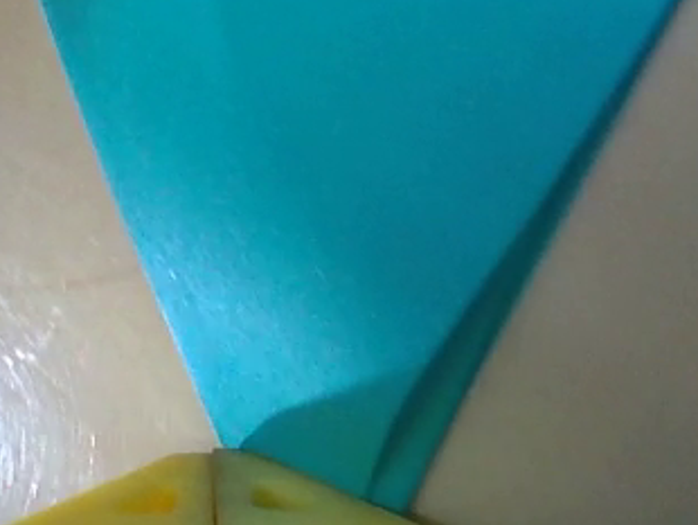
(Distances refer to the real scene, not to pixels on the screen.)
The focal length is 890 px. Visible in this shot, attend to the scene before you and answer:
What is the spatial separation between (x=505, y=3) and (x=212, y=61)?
1.08 inches

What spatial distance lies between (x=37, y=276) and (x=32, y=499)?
37 mm

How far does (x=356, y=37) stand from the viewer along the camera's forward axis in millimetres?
69

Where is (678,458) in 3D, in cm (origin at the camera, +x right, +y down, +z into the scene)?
(2.3, 1.4, 6.8)

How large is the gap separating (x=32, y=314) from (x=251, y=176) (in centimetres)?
4.3

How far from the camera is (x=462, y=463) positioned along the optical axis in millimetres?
78

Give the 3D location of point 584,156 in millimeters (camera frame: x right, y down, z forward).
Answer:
(16, -7, 63)

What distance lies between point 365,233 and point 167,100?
0.023 meters

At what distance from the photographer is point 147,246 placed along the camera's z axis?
90 mm

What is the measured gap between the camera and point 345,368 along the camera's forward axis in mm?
82

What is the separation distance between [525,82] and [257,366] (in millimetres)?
40

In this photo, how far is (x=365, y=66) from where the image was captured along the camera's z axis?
69mm

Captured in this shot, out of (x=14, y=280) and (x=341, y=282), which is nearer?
(x=341, y=282)

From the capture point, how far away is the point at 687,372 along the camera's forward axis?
6.5 cm

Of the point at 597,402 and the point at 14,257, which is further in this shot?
the point at 14,257

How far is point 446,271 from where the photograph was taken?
7.2 cm

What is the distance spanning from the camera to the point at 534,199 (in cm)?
6.6

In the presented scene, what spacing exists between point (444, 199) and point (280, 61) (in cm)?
1.8

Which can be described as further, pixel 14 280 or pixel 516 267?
pixel 14 280

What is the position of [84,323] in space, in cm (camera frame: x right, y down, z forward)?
(-3.1, 0.7, 10.1)

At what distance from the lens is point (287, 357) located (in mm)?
85
